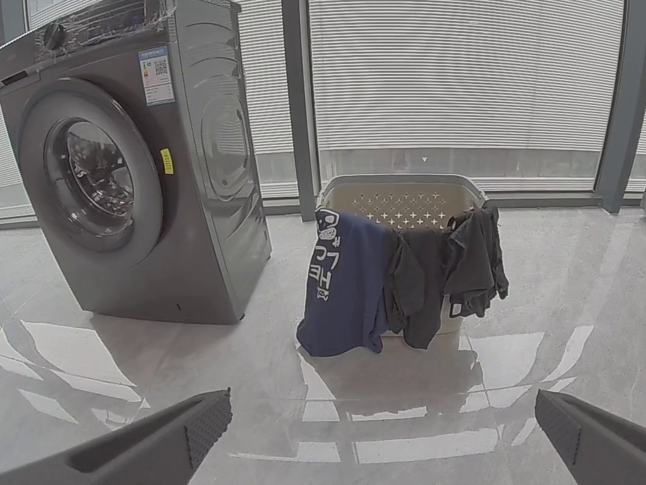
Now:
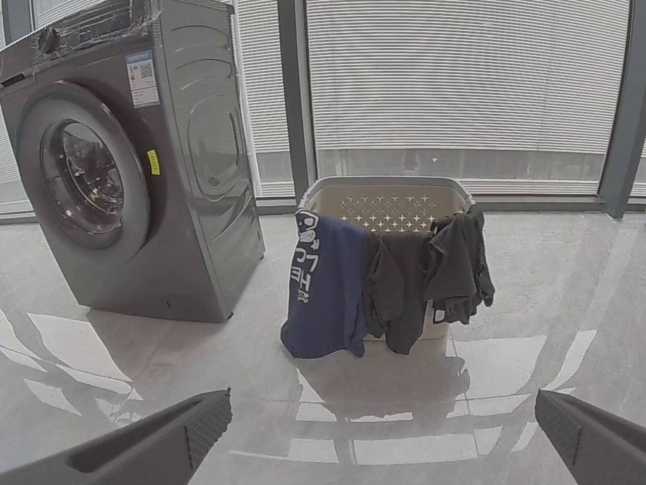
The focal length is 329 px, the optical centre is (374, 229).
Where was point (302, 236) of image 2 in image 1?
[323, 233]
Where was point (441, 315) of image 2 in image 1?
[457, 309]
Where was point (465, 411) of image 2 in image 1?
[485, 404]
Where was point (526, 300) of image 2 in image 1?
[532, 293]
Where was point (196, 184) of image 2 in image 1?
[209, 184]
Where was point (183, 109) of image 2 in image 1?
[196, 107]
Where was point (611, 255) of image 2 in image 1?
[609, 248]
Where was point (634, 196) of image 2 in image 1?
[629, 191]
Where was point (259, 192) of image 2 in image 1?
[263, 193]
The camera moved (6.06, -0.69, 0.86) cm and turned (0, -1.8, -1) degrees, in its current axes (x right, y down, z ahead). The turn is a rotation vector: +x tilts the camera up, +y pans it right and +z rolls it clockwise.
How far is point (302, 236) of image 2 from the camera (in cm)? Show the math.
In image 1: (323, 233)
Lens distortion: small
Without the rotation = (323, 233) rotated by (0, 1.8, 1) degrees = (333, 232)
Parallax in x = 333 - 302 = 31 px
Pixels from centre = 333 - 374 = -41 px
Depth = (focal length * move right - pixels from centre * move ahead) / parallax = (329 * 6.06 - (-41) * 0.86) / 31 = (1993.74 - (-35.26)) / 31 = 2029 / 31 = 65.5 cm
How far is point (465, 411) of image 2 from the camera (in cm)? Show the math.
In image 1: (485, 404)
Lens distortion: too large to triangulate
Estimated depth: about 63.0 cm
